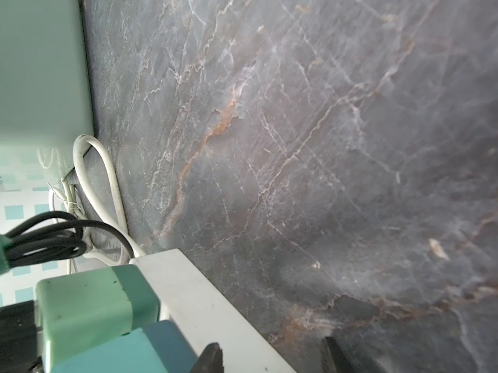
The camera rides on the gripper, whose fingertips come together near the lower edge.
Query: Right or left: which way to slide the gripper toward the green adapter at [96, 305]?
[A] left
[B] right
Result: A
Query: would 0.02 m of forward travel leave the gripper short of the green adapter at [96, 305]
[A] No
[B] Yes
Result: B
